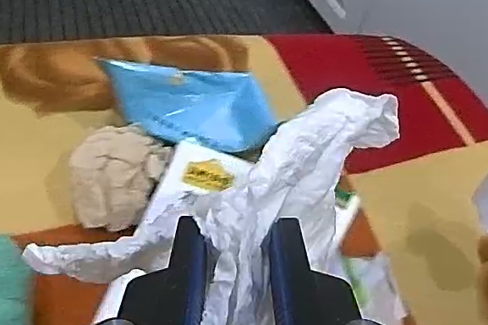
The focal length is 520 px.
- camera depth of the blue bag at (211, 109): 11in.
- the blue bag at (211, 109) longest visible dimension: 3in.
